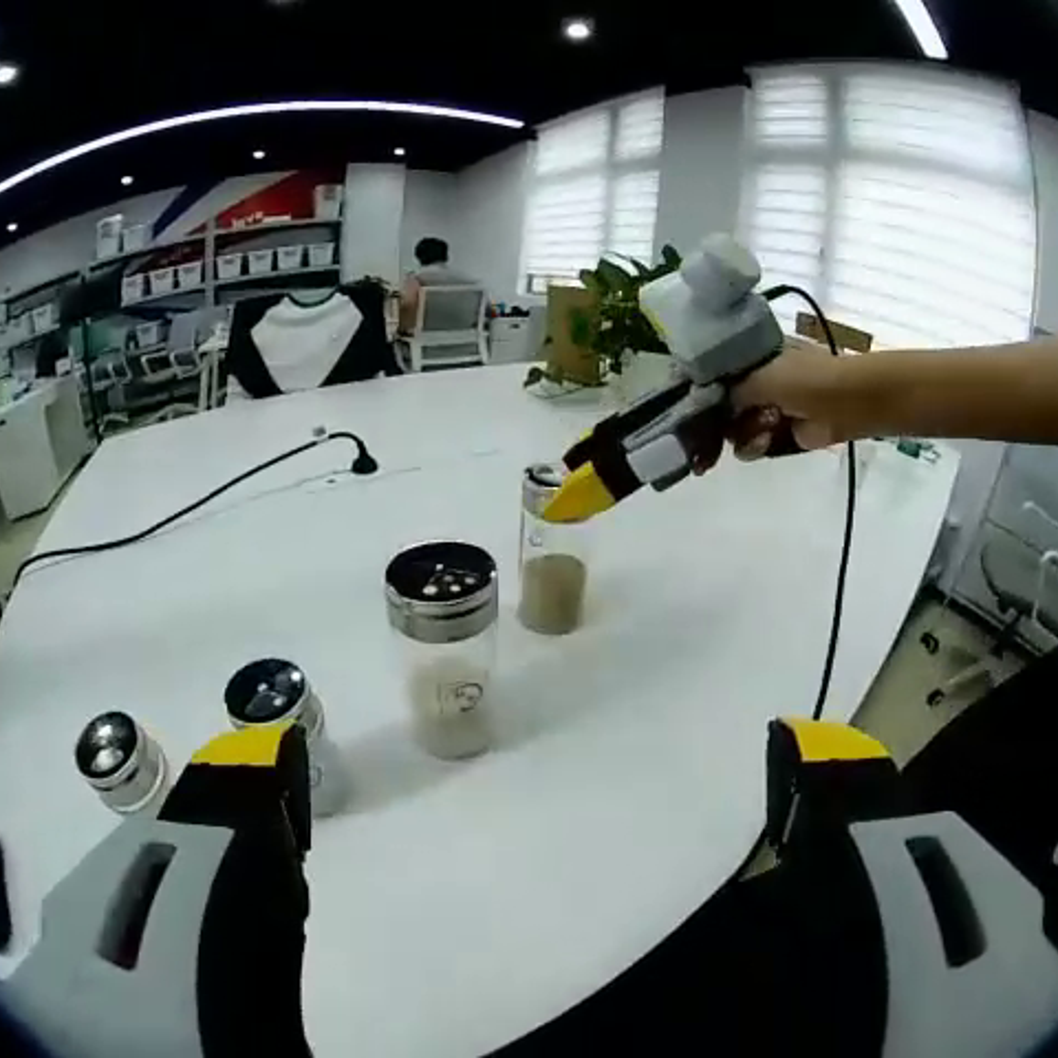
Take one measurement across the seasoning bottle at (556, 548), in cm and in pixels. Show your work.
Actual span ≈ 4.5 cm
Opposite edges: (520, 548), (584, 549)
Span in pixels = √((584 - 520)² + (549 - 548)²) = 64 px
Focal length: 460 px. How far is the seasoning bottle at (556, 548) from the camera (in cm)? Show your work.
Distance from the camera = focal length · actual span / span in pixels = 460 · 4.5 / 64 = 32.3 cm
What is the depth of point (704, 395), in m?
0.241
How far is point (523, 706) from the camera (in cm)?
28.7
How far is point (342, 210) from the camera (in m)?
3.753
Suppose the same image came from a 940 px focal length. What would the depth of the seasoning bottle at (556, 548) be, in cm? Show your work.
Distance from the camera = focal length · actual span / span in pixels = 940 · 4.5 / 64 = 66.1 cm
